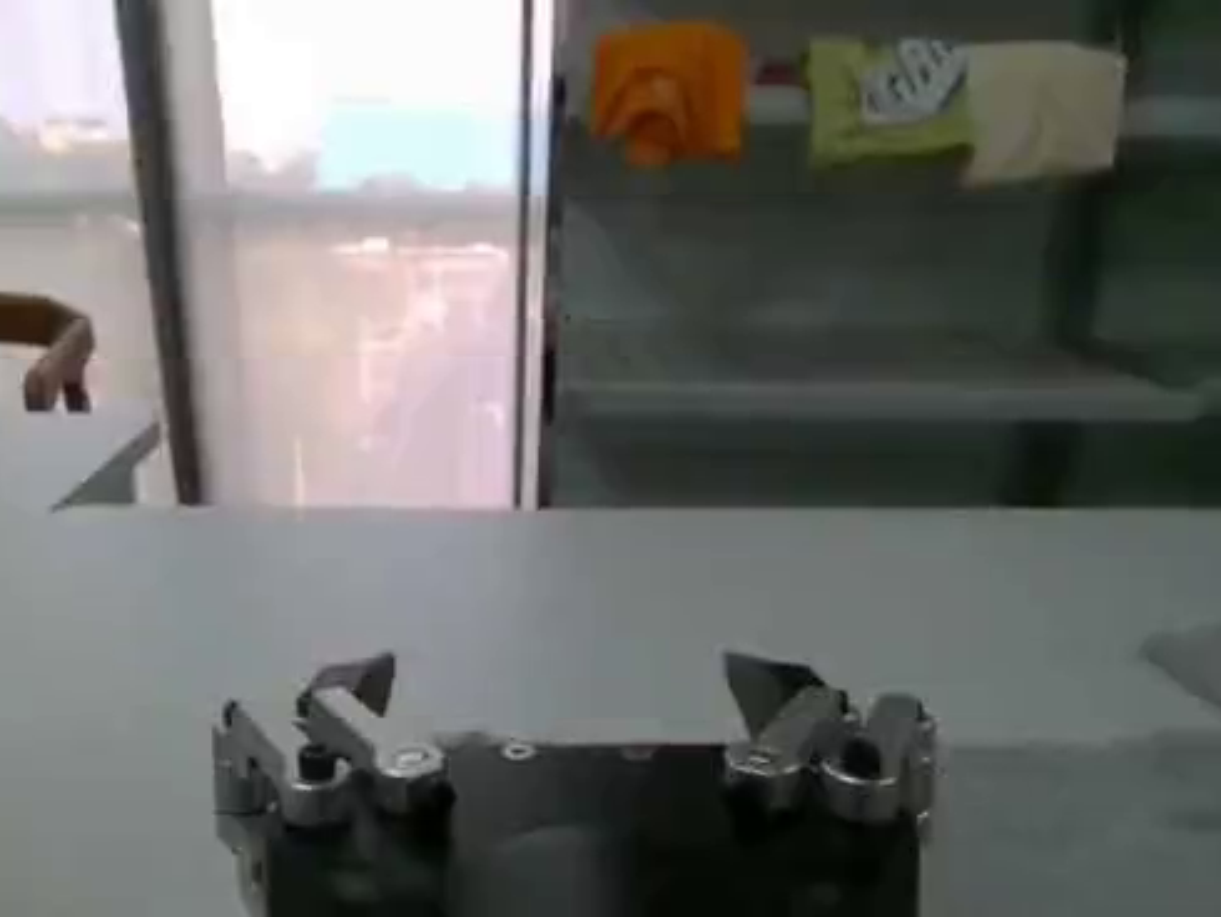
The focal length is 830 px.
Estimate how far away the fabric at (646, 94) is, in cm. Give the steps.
Real span ~ 17.4 cm
Edges: (594, 94), (743, 94)
Span in the image = 743 - 594 = 149 px
Distance from the camera = focal length * real span / span in the image = 830 * 17.4 / 149 = 96.9 cm
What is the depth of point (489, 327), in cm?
161.4
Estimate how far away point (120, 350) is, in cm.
166.5
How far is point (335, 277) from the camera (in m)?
1.600
